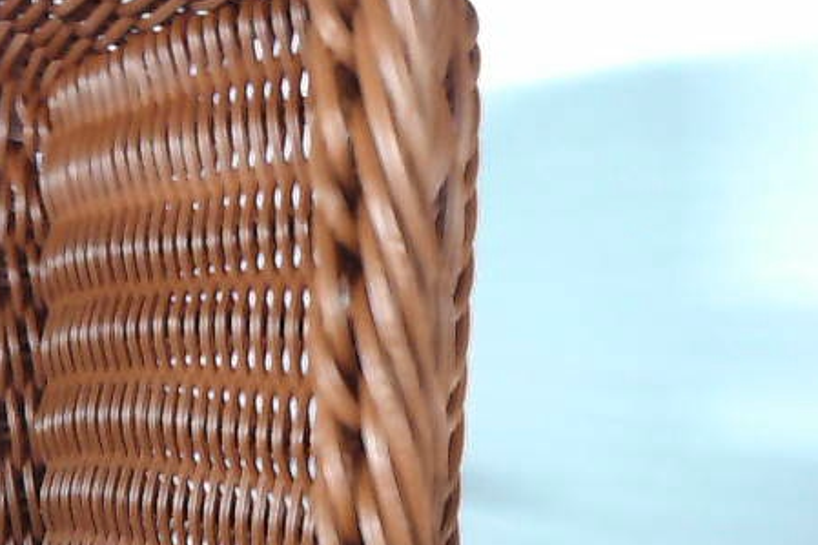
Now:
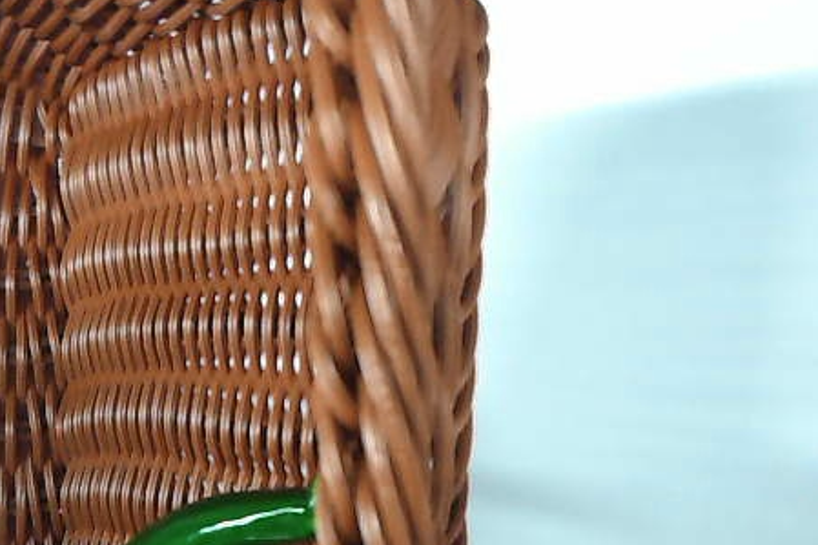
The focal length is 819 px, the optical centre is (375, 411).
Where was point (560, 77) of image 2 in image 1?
hidden
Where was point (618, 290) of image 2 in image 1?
hidden
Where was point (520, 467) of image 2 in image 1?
hidden
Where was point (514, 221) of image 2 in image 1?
hidden
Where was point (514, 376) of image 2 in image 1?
hidden
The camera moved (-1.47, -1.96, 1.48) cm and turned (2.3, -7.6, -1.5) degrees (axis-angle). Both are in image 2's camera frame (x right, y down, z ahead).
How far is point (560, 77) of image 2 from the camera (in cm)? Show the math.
Same point in image 1: hidden, so can't triangulate
Depth by eye ~ 39.7 cm
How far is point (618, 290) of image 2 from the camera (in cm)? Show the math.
Same point in image 1: hidden, so can't triangulate
Depth by eye ~ 34.2 cm
